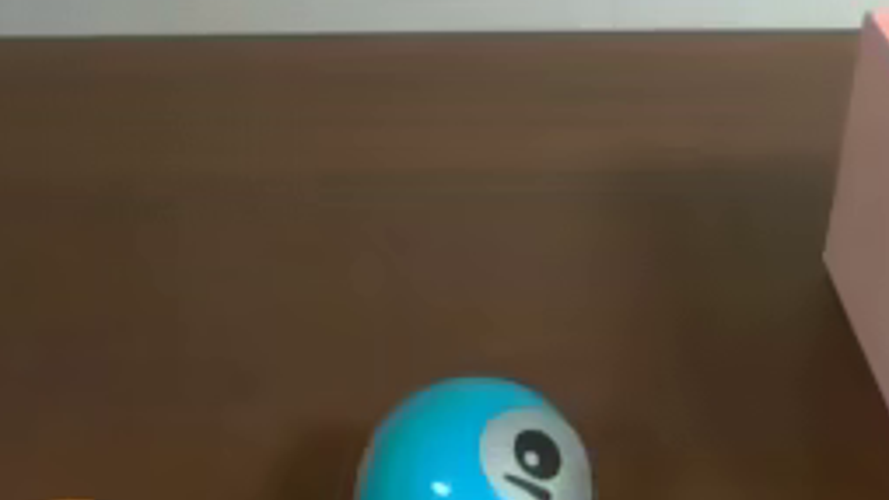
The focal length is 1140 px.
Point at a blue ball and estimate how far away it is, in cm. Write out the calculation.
Position in the image: (477, 459)
Edge pixels: (358, 496), (589, 496)
Apparent span = 589 - 358 = 231 px
Actual span ≈ 5.5 cm
Depth = focal length * actual span / apparent span = 1140 * 5.5 / 231 = 27.1 cm
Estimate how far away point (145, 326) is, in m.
0.393
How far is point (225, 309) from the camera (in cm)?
40.4
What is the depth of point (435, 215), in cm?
46.0
